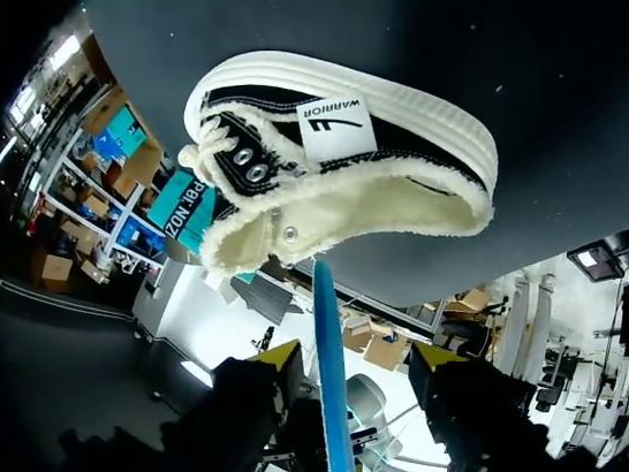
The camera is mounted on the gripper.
what's the real distance the shoe at (x=348, y=164) to pixel (x=172, y=386)
Answer: 4.63 m
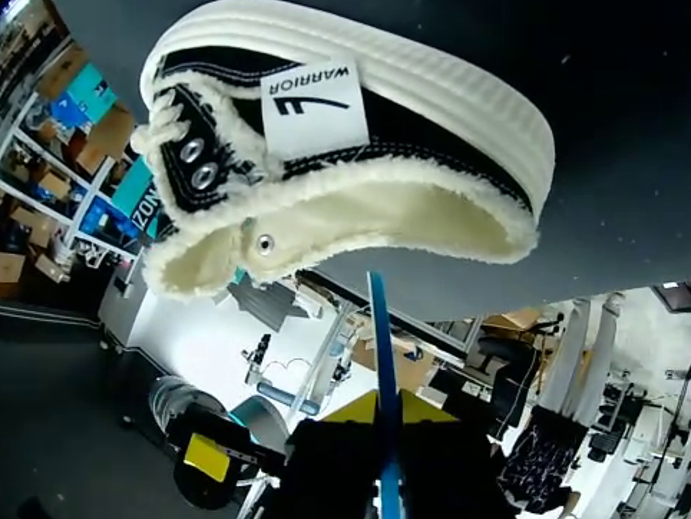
what's the real distance the shoe at (x=336, y=155) to pixel (x=271, y=30)
Answer: 0.07 m
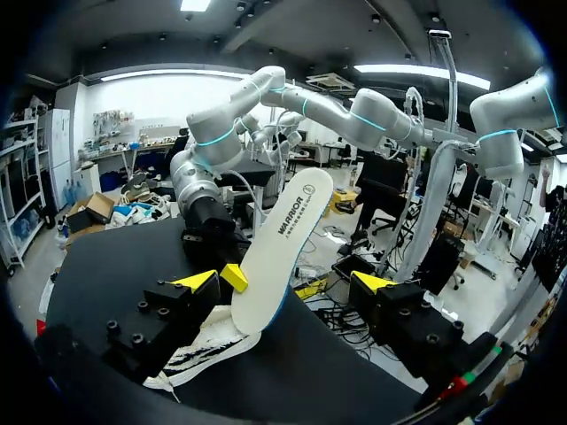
what's the real distance the insole at (x=284, y=238) to the shoe at (x=204, y=349)
Answer: 0.19 m
